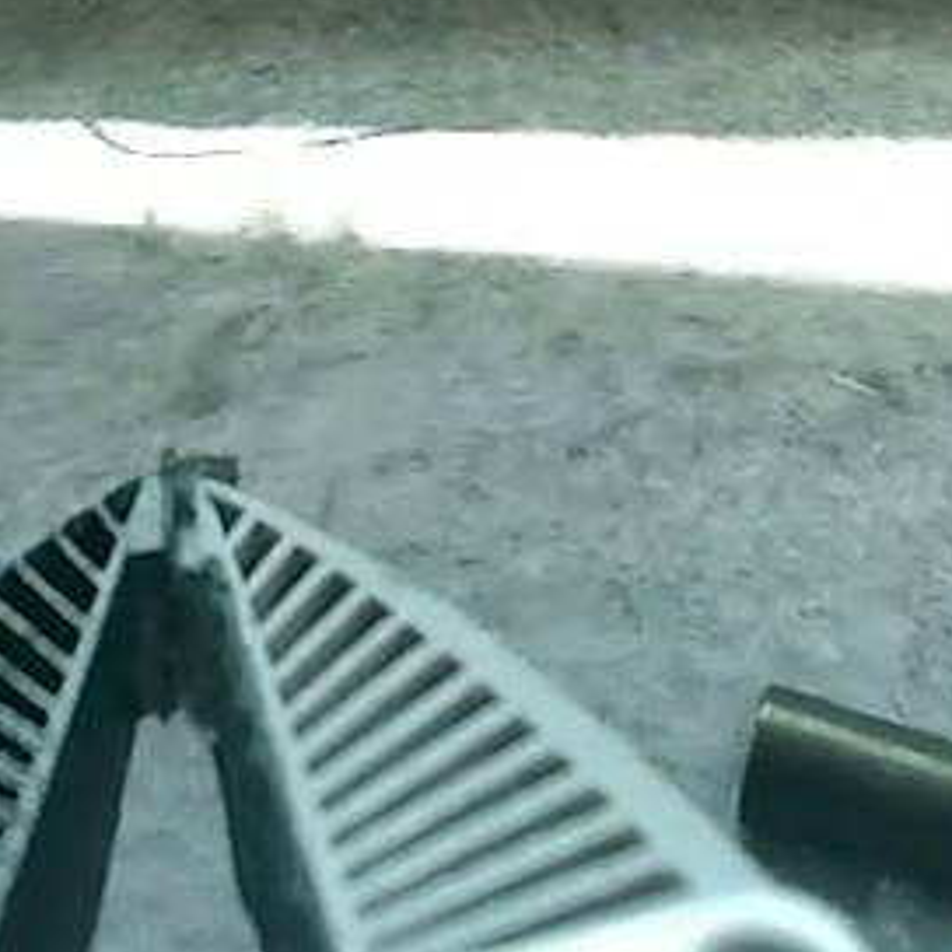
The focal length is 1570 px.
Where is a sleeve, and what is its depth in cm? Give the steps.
Location: (890, 789)
Edges: (865, 879), (909, 728)
Size in the image = sqrt((909 - 865)^2 + (879 - 728)^2) = 157 px
True size ≈ 2.1 cm
Depth = focal length * true size / size in the image = 1570 * 2.1 / 157 = 21.0 cm
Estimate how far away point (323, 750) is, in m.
0.10
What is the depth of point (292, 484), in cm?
26.5
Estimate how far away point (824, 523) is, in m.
0.25
